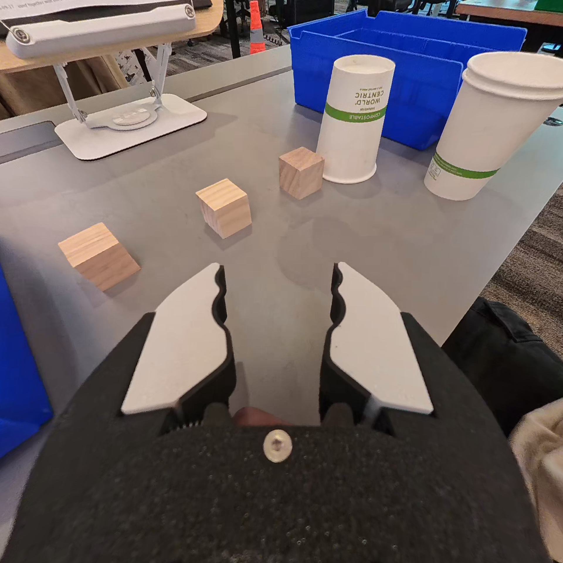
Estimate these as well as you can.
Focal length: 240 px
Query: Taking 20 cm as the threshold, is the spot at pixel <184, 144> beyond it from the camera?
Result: yep
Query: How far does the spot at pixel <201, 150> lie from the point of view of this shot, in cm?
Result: about 36.5 cm
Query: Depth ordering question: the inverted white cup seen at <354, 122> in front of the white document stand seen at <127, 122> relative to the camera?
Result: yep
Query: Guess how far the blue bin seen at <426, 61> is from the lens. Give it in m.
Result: about 0.278 m
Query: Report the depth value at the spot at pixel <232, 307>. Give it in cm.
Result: about 21.0 cm
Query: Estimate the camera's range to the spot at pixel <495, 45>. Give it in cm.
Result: about 36.3 cm
